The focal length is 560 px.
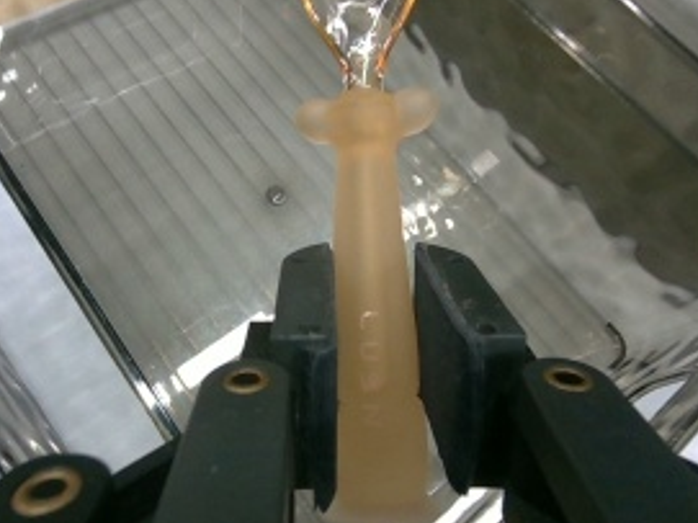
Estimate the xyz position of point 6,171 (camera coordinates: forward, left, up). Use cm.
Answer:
(20.0, 12.6, 3.3)

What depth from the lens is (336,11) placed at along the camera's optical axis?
99 millimetres

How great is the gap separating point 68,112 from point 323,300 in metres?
0.184

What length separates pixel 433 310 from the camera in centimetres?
8.2

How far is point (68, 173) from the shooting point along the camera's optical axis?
0.668 ft

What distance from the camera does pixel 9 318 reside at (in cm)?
17.9

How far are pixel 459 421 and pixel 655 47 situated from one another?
0.540 ft

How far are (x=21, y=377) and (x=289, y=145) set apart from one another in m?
0.127

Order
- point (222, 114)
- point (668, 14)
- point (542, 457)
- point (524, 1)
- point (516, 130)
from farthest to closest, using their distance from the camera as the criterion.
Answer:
1. point (668, 14)
2. point (222, 114)
3. point (516, 130)
4. point (524, 1)
5. point (542, 457)

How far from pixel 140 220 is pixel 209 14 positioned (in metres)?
0.108

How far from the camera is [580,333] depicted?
0.216 m

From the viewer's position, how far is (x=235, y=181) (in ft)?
0.706

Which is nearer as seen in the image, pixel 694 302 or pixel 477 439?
pixel 477 439

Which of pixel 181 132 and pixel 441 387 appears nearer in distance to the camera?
pixel 441 387

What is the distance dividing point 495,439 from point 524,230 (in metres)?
0.167

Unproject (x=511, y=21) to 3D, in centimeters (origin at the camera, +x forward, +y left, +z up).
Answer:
(18.1, -5.2, 7.7)

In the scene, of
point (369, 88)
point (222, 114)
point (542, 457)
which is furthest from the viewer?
point (222, 114)

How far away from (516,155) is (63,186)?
0.169m

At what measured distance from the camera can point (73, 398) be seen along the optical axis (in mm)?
173

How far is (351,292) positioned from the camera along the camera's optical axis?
3.39 inches

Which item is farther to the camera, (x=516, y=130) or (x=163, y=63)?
(x=163, y=63)

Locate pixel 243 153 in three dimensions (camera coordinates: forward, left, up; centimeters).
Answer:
(22.1, 4.2, 4.3)

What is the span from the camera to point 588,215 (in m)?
0.197
